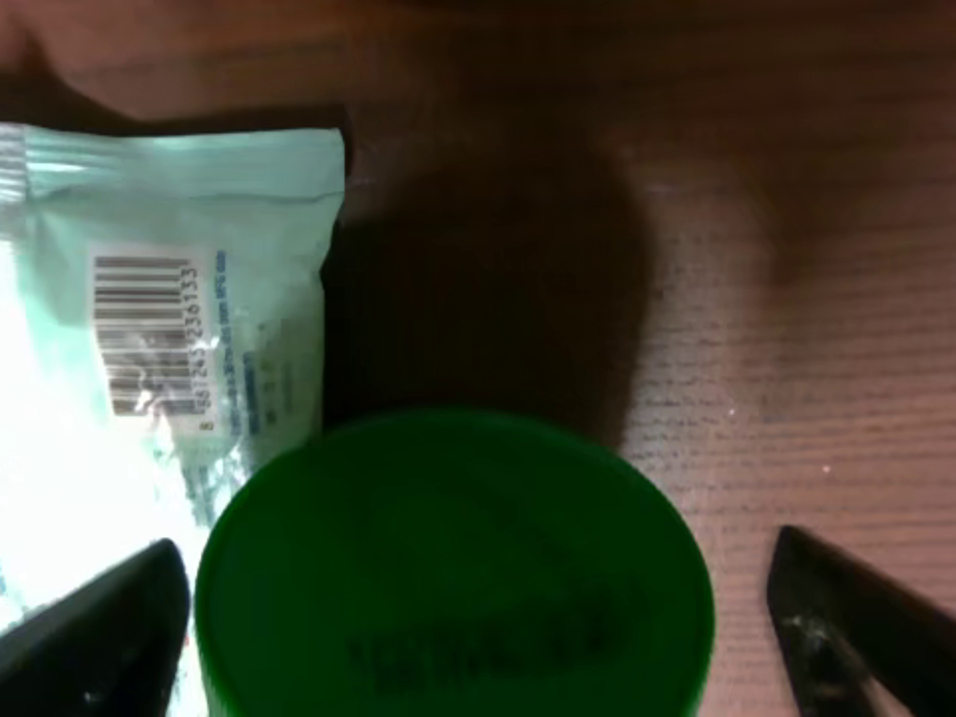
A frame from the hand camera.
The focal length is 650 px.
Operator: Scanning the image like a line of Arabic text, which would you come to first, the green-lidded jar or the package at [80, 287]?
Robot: the green-lidded jar
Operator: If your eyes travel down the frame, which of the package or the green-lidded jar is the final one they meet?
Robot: the green-lidded jar
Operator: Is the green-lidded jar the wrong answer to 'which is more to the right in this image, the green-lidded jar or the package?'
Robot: no
